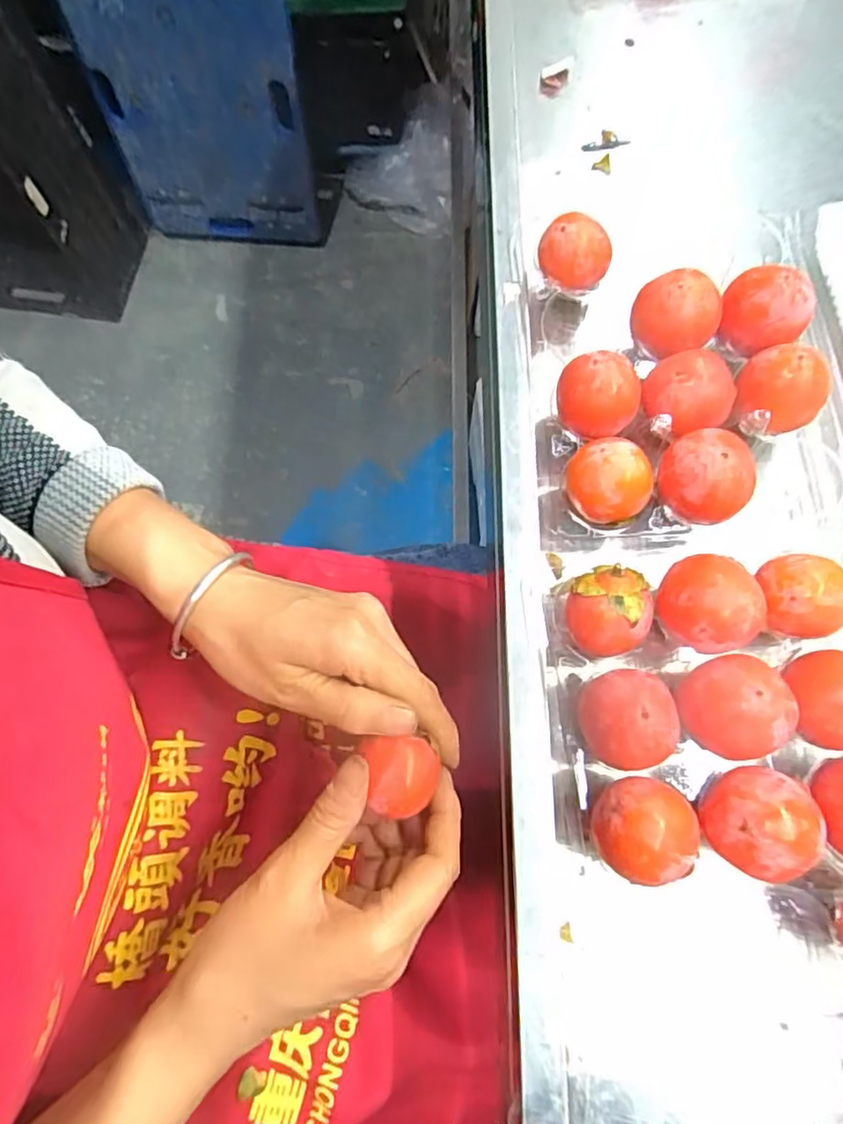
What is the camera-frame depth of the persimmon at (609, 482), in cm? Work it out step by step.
Edges: (564, 482), (654, 482)
Real size across the view ≈ 4.4 cm
Apparent size = 654 - 564 = 90 px
Focal length ≈ 600 px
Distance = focal length × real size / apparent size = 600 × 4.4 / 90 = 29.3 cm
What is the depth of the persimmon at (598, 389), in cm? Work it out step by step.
Edges: (598, 351), (598, 439)
Real size across the view ≈ 4.4 cm
Apparent size = 439 - 351 = 88 px
Distance = focal length × real size / apparent size = 600 × 4.4 / 88 = 30.0 cm
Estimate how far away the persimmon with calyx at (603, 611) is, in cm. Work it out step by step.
Edges: (608, 565), (608, 658)
Real size across the view ≈ 4.2 cm
Apparent size = 658 - 565 = 93 px
Distance = focal length × real size / apparent size = 600 × 4.2 / 93 = 27.1 cm
